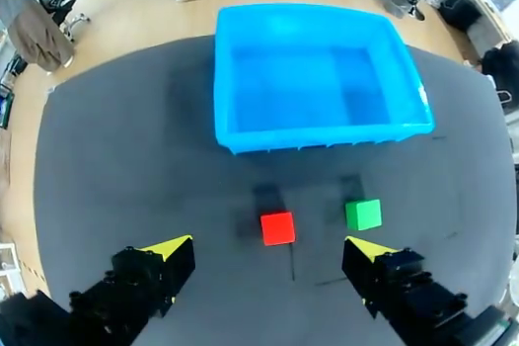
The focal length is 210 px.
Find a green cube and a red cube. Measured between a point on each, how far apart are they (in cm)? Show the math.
Green cube: pixel (362, 213), depth ≈ 19.5 cm
Red cube: pixel (276, 225), depth ≈ 19.2 cm
Difference across the image ≈ 9.0 cm
Depth difference = 19.5 - 19.2 = 0.3 cm
Distance = √(difference across the image² + depth difference²) = √(9.0² + 0.3²) = 9.0 cm
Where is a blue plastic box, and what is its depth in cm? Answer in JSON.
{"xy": [310, 75], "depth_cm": 24.7}
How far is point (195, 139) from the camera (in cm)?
23.4
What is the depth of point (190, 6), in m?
1.110
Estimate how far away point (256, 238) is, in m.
0.217
